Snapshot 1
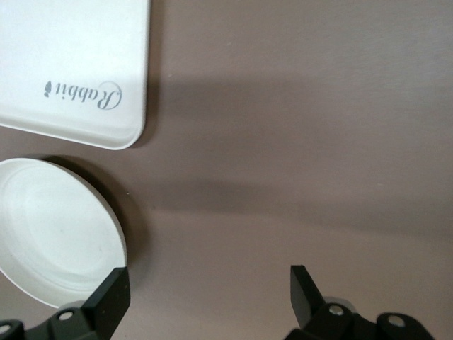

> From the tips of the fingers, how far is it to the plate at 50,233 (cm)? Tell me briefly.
Around 27.2 cm, I'd say.
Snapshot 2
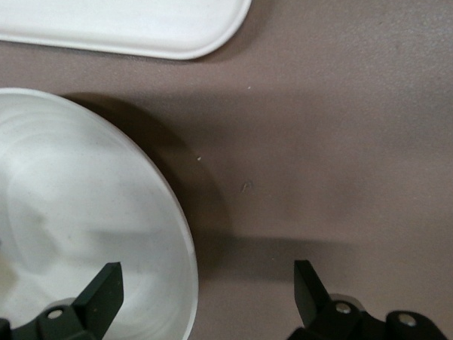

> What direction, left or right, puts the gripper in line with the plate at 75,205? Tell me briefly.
Left!
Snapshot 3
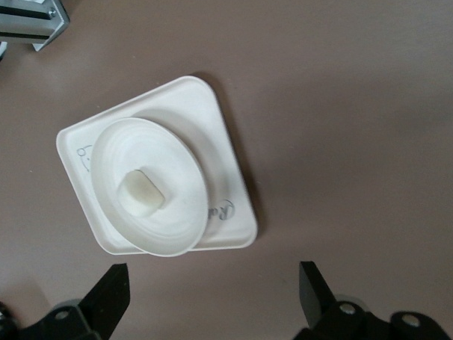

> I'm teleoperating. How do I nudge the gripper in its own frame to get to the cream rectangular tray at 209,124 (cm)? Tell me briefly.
Head 1.6 cm to the left, 8.3 cm up and 18.9 cm forward.
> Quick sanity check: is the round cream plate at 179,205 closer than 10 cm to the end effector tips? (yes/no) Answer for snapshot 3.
No.
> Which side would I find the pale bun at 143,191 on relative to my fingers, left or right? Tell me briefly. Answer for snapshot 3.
Left, no doubt.
